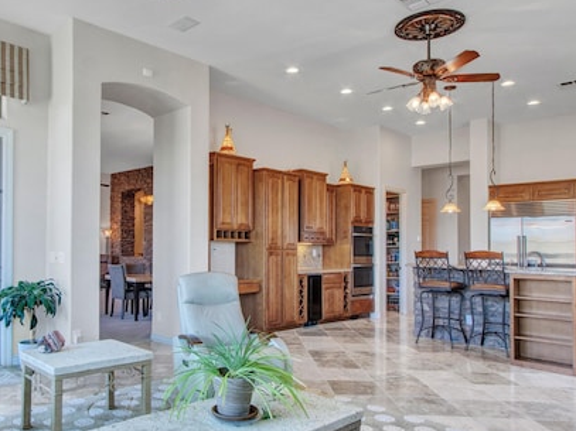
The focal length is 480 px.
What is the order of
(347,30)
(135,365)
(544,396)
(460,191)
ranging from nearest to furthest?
(135,365), (544,396), (347,30), (460,191)

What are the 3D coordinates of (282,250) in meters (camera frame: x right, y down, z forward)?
(-0.11, 0.53, 7.03)

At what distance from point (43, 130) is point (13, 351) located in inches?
92.0

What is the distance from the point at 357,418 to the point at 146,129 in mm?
7328

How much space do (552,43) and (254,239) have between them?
4109mm

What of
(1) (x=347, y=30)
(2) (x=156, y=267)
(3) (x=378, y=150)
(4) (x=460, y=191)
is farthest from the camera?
(4) (x=460, y=191)

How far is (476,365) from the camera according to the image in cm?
529

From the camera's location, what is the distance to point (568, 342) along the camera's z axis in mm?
5230

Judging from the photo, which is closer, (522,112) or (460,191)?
(522,112)

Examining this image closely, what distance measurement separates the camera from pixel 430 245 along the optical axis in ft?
36.7

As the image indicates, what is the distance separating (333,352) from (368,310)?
9.86 feet

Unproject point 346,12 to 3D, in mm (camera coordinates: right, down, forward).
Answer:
(516, -1899, 4698)

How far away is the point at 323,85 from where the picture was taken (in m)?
6.75

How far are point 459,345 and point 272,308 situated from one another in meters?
2.42

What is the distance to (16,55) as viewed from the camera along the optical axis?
460 centimetres

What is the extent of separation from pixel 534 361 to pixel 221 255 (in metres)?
3.88

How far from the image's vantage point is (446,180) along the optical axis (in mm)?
11202

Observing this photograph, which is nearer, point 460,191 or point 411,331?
point 411,331

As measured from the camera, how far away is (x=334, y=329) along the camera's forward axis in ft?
23.7

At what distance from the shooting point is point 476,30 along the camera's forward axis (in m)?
5.18

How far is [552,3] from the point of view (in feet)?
15.4

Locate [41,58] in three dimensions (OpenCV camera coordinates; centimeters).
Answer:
(-261, -167, 486)

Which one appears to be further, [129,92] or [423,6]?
[129,92]
